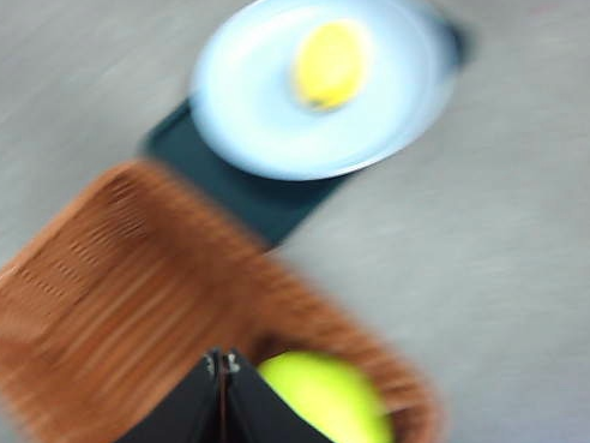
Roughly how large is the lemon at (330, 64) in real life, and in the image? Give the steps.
True size ≈ 6.5 cm
Endpoints: (330, 22), (330, 108)
Apparent size = 108 − 22 = 86 px
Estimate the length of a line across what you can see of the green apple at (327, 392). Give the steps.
True size ≈ 8.2 cm
Endpoints: (279, 355), (392, 441)
Apparent size = √((392 − 279)² + (441 − 355)²) = 142 px
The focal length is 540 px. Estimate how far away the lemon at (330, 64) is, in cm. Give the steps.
Depth = focal length × true size / apparent size = 540 × 6.5 / 86 = 40.8 cm
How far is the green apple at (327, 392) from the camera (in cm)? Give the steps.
Depth = focal length × true size / apparent size = 540 × 8.2 / 142 = 31.2 cm
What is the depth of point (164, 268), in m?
0.438
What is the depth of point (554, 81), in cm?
43.0
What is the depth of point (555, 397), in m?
0.350
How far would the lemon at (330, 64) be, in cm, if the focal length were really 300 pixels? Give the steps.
Depth = focal length × true size / apparent size = 300 × 6.5 / 86 = 22.7 cm
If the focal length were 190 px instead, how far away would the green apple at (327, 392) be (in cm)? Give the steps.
Depth = focal length × true size / apparent size = 190 × 8.2 / 142 = 11.0 cm
